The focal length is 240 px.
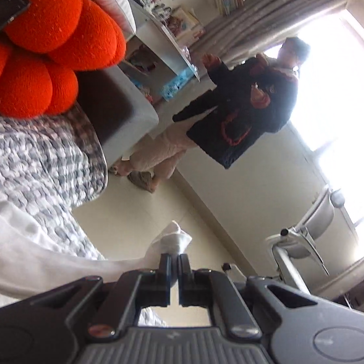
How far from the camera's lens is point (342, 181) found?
1.445m

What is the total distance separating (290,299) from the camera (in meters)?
0.073

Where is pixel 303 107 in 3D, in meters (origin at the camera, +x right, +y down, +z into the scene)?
(1.002, -0.630, 1.778)

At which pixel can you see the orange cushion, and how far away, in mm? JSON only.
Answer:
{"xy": [39, 48], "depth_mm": 279}

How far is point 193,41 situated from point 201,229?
4.787 ft

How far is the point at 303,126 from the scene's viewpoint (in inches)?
71.27

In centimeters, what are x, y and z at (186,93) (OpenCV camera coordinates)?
(4.1, -72.0, 189.8)

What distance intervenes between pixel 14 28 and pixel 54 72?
0.456ft

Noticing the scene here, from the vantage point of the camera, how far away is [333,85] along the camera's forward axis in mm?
1676

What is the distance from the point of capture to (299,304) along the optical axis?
70 millimetres

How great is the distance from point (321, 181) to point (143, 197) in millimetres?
1435

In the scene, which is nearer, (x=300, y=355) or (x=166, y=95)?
(x=300, y=355)

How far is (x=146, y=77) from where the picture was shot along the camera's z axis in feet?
5.622

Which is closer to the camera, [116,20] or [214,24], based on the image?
[116,20]

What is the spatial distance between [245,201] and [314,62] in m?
1.377

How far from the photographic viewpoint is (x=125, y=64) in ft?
5.100

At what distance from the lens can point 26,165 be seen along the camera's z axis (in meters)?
0.318

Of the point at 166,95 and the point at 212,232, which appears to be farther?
the point at 212,232
